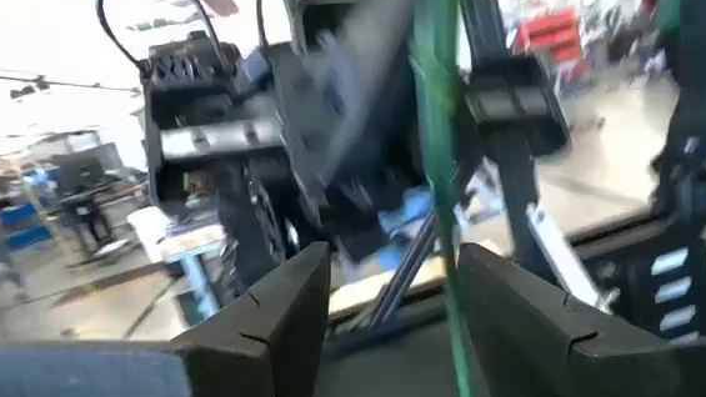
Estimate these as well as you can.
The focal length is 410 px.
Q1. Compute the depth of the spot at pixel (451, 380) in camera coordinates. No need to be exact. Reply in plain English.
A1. Approximately 42cm.

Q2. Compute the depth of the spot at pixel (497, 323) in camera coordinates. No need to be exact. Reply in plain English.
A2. Roughly 8cm.

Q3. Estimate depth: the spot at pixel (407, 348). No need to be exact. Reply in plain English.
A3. Looks like 49cm.

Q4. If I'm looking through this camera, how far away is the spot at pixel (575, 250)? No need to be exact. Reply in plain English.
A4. Somewhere near 55cm.

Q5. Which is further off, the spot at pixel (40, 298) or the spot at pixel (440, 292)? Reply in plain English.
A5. That's the spot at pixel (40, 298).

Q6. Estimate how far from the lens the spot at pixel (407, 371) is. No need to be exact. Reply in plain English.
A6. The camera is 45cm from the spot at pixel (407, 371).

